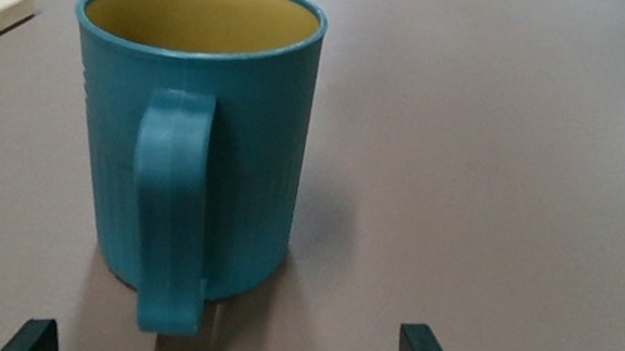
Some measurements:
**Question:** If someone looks at a mirrored copy of this photo, which side, left or right, should they search for the handle?
**Answer:** right

**Question:** If you swept your eyes down from the top edge of the picture, which of the cup or the handle would you come to first?
**Answer:** the cup

**Question:** Is the handle closest to the left or right edge of the photo?
**Answer:** left

